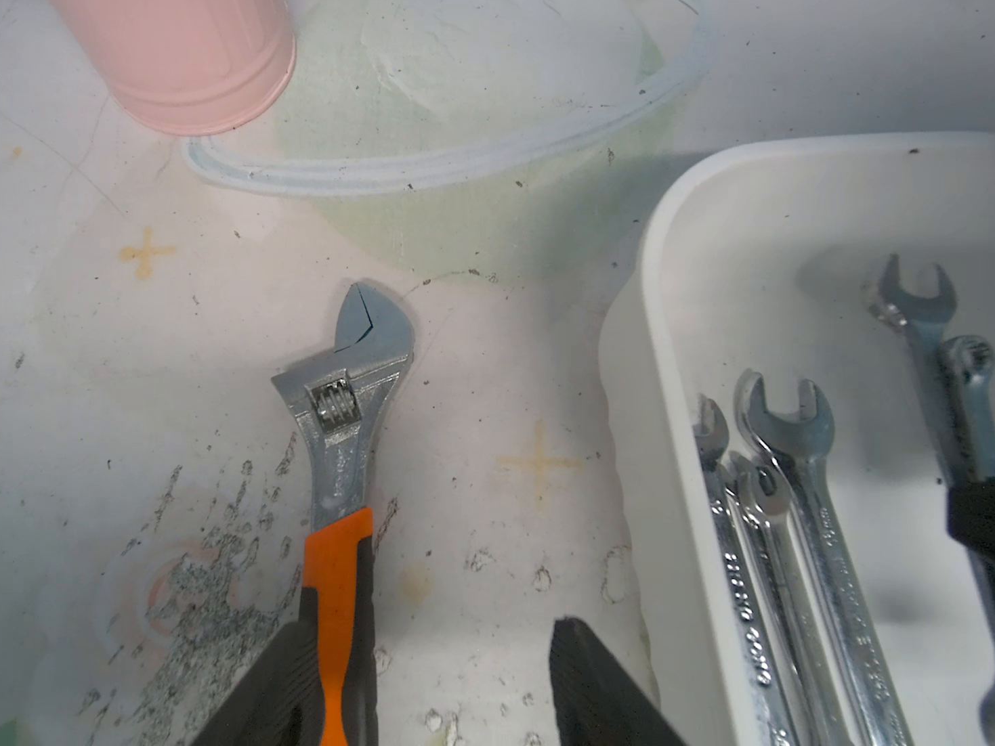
| in-plane offset from the gripper axis to the pink cup near (173, 8) | 9 cm left, 12 cm up |
| required lateral move for the small wrench near (792, 443) | right |
| gripper approach offset of the pink cup near (173, 8) | 14 cm |
